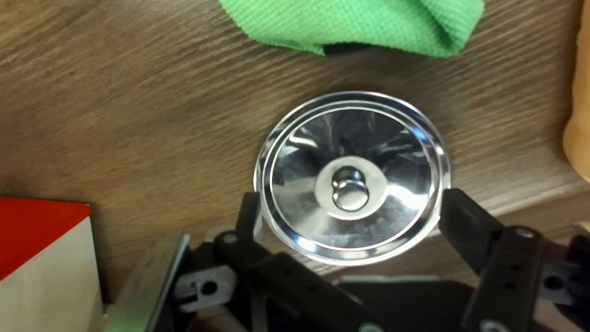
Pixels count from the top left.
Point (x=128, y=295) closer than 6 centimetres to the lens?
no
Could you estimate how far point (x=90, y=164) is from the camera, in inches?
I'd say 7.3 inches.
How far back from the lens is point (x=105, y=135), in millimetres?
The depth is 178 millimetres.
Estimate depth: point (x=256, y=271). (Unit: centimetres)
9.3 centimetres from the camera.
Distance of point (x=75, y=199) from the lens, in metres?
Around 0.197 metres.
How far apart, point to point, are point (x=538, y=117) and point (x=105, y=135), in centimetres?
Close to 21.2 centimetres.
